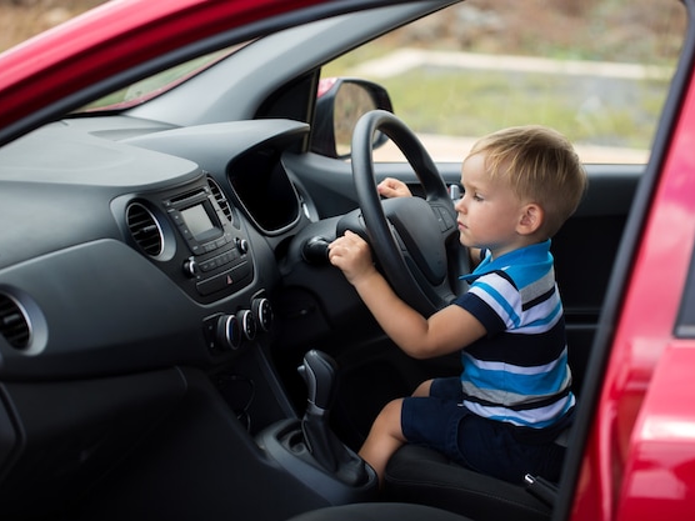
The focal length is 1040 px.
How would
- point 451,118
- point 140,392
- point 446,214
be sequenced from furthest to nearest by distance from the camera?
point 451,118, point 446,214, point 140,392

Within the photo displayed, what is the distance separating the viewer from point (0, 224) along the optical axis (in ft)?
5.78

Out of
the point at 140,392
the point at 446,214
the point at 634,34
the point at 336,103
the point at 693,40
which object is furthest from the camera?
the point at 634,34

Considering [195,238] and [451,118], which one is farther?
[451,118]

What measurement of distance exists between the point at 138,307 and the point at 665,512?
1.14m

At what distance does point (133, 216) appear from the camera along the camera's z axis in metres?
2.04

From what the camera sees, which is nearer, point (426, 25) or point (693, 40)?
point (693, 40)

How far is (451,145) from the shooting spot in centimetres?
668

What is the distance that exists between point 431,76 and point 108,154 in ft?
23.3

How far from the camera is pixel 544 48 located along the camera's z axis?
10089mm

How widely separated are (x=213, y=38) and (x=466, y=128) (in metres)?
6.29

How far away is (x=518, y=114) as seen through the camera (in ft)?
25.8

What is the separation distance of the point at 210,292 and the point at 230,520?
1.57ft

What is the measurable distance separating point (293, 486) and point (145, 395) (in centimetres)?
38

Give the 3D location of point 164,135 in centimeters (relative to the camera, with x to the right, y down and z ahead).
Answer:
(-43, -29, 244)

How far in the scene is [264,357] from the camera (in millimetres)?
2367

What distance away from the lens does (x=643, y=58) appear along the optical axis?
9884 millimetres

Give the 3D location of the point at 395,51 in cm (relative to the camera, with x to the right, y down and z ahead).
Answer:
(46, -199, 994)

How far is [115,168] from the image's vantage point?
2109 millimetres

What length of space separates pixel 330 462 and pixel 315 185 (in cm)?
98

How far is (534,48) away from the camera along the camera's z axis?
10106 millimetres

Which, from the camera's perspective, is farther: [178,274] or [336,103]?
[336,103]

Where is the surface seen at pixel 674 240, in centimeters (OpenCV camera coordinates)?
(34, -2, 109)
